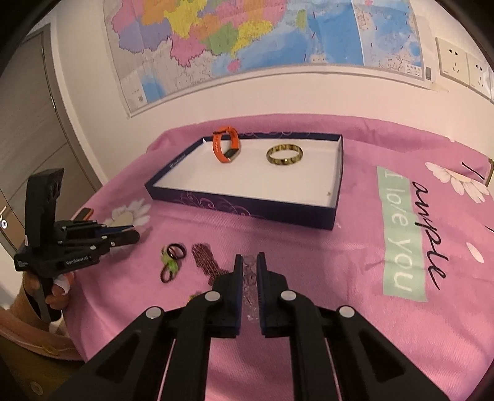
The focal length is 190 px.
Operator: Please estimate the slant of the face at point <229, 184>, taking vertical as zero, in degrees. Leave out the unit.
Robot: 89
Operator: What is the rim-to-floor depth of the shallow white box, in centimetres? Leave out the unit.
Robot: 3
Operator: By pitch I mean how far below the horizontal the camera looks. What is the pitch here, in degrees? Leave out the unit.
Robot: 38
